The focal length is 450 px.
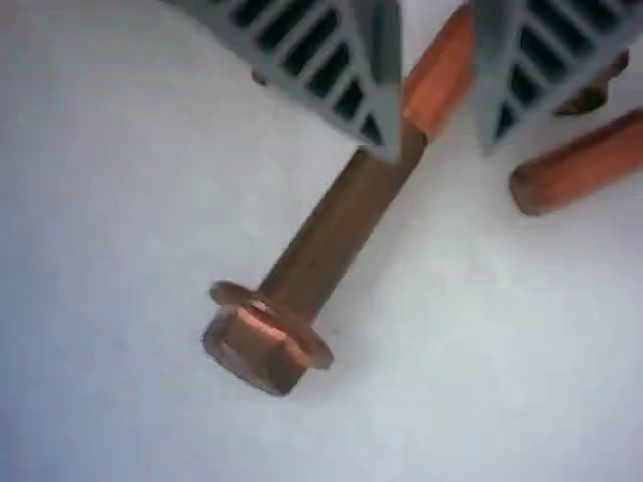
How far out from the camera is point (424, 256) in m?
0.172

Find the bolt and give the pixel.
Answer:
(300, 290)

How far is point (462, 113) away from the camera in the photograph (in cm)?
16.0

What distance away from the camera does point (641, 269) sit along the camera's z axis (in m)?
0.157

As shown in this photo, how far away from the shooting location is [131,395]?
209 mm

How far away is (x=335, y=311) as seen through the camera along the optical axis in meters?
0.182

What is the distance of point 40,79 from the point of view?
193mm

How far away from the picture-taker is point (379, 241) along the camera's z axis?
6.87 inches

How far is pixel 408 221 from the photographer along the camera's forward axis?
0.171m
